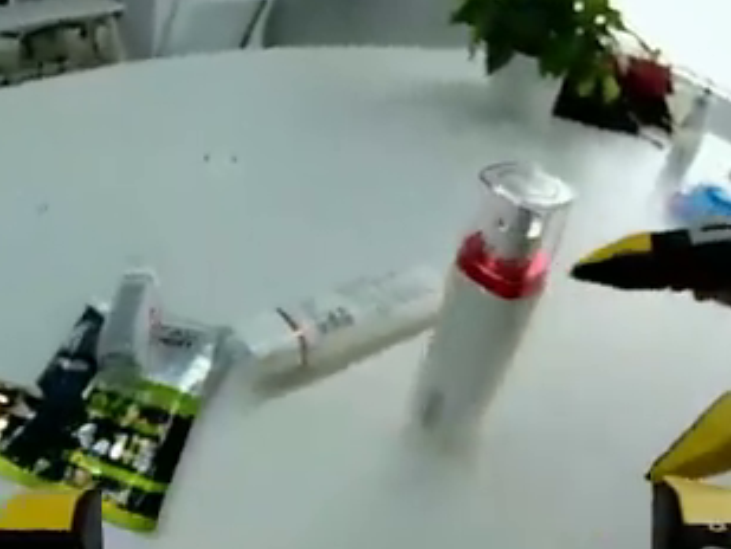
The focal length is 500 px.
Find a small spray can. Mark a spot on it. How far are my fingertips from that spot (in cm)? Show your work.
Where the fingertips would meet: pixel (349, 472), depth ≈ 12.4 cm
Small spray can: pixel (502, 268), depth ≈ 21.7 cm
Ahead = object depth − fingertip depth = 21.7 − 12.4 = 9.3 cm
Right of the fingertips ≈ 6.6 cm
Down from the fingertips ≈ -5.5 cm
Total distance = √(ahead² + right² + down²) = √(9.3² + 6.6² + (-5.5)²) = 12.7 cm
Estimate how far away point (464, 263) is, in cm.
22.6
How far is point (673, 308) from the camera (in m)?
0.445
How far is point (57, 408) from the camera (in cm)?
26.0
